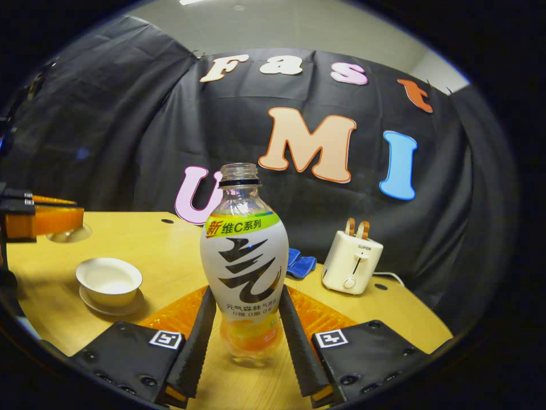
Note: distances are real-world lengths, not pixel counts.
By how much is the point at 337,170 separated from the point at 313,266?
1.676 ft

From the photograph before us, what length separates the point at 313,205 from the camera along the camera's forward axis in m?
0.848

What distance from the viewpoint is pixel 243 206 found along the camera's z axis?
9.9 centimetres

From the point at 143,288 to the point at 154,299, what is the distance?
41 mm

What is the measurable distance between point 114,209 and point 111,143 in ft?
1.587

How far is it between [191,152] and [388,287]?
4.134ft

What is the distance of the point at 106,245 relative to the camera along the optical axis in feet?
1.025

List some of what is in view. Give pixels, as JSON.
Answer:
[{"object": "open white teacup", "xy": [109, 281]}, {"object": "uncapped water bottle", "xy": [244, 267]}, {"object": "lid", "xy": [67, 233]}]

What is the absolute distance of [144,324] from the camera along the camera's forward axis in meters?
0.061

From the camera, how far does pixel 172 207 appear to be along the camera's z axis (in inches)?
38.12

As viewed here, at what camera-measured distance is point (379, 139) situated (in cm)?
79.5

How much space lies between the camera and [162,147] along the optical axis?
988 mm

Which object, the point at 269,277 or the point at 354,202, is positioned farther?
the point at 354,202

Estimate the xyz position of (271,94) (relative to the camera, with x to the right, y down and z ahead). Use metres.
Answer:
(0.016, -0.716, 0.868)

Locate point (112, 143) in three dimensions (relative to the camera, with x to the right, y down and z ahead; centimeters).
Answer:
(-95.7, -44.9, 73.1)

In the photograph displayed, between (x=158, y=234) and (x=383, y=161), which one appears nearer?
(x=158, y=234)

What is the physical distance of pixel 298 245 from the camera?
2.793ft
